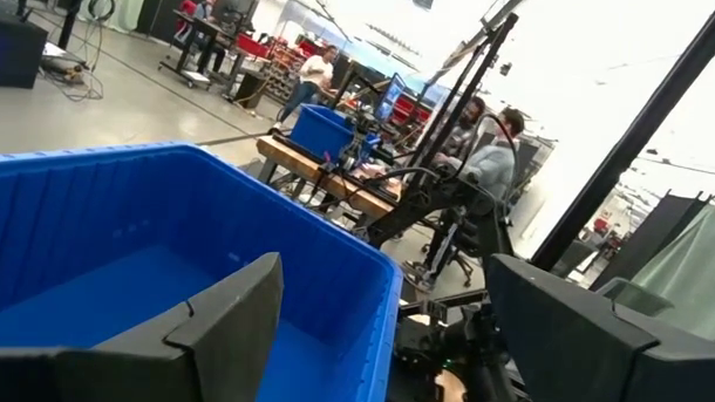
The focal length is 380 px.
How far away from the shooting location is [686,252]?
2589mm

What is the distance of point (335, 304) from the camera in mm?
696

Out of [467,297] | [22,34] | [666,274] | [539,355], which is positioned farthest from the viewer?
[22,34]

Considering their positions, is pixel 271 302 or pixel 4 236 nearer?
pixel 271 302

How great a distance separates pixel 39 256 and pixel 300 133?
1.900m

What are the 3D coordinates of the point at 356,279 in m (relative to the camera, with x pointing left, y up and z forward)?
(0.001, -0.142, 0.682)

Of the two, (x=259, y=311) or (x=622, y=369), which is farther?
(x=259, y=311)

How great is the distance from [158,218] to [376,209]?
4.679 ft

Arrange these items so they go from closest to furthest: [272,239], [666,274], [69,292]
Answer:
[69,292], [272,239], [666,274]

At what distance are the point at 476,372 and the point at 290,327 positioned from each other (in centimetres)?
34.2

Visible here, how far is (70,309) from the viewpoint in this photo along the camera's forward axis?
0.506 m

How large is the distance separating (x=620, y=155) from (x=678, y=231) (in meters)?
2.674

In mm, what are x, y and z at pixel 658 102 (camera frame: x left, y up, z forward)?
(-557, 182, 696)

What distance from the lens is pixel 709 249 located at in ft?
8.154

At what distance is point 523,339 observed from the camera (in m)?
0.088

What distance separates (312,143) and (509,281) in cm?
224.3

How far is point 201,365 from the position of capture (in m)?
0.060

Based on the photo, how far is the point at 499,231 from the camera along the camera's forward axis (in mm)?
643

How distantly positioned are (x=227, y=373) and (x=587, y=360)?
6.6 centimetres

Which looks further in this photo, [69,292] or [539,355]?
[69,292]

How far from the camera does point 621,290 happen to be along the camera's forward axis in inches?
97.88

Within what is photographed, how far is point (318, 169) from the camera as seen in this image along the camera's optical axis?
2066 mm

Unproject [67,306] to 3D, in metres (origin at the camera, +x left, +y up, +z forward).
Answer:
(0.393, -0.143, 0.507)
